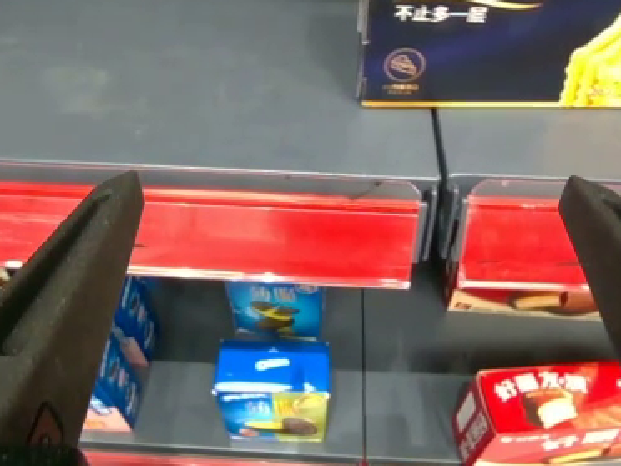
Estimate how far the shelf seen at (121, 75) lies from the point at (464, 381) in the physical scene. (in mm) Roughly is fine. 467 millimetres
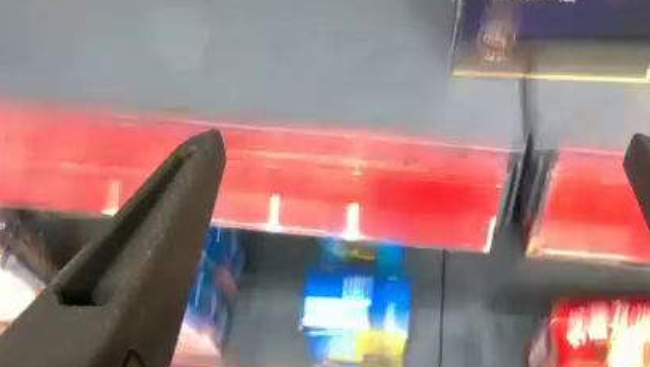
Estimate how far the point at (532, 154) lies from the point at (444, 340) in the physical scene. (in mm) Roughly is fine. 397 millimetres
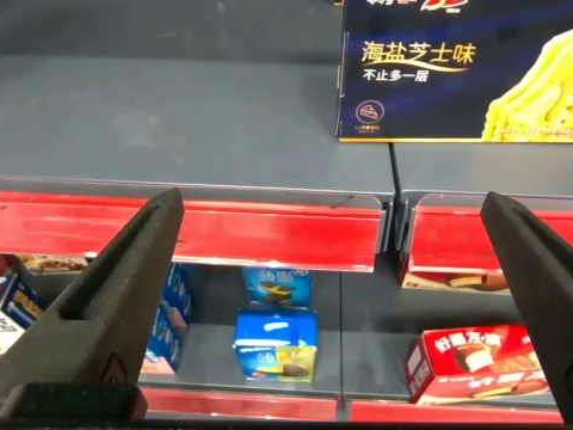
Estimate how far the point at (269, 216) lies from the cracker box seen at (488, 66) in the physical scene. (in mm) Roughly is fine. 144 millimetres
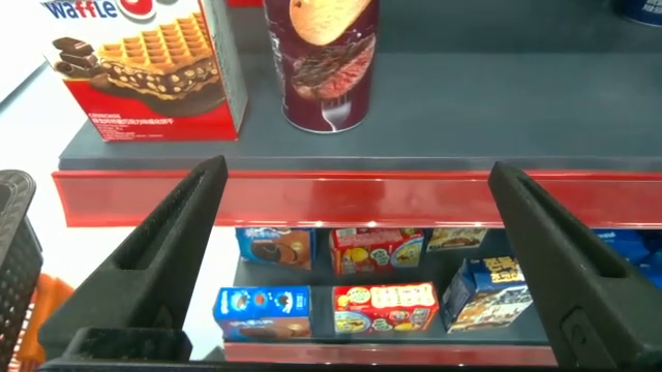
Estimate how far the red waffle box seen at (150, 68) lies from the maroon can seen at (323, 62) in the physical scene. (in mm) Roughly is fine. 96 millimetres
